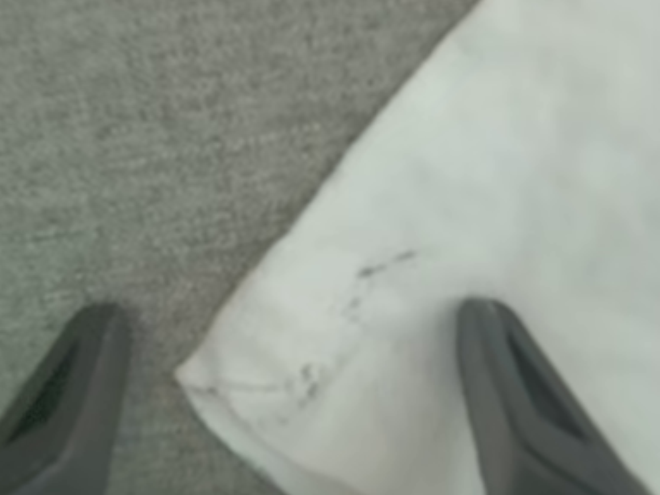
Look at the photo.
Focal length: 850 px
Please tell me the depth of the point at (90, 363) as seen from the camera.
Approximately 9cm.
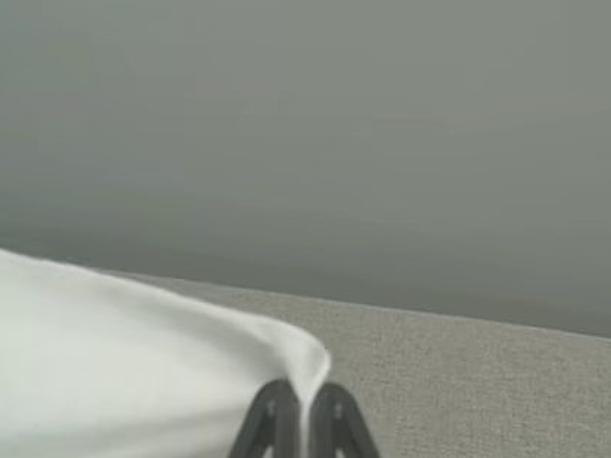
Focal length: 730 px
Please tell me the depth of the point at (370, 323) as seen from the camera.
Approximately 38cm.
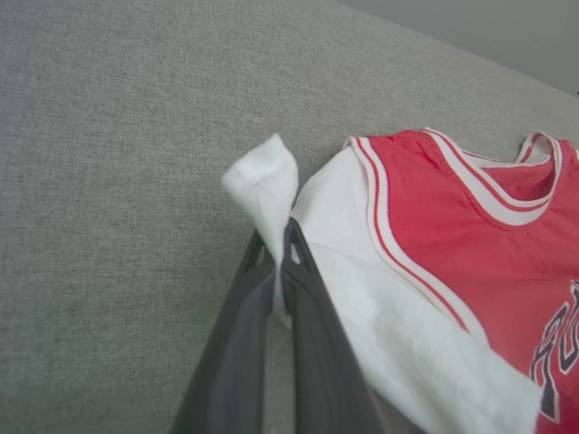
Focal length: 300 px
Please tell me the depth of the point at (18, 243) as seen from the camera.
Approximately 10cm.
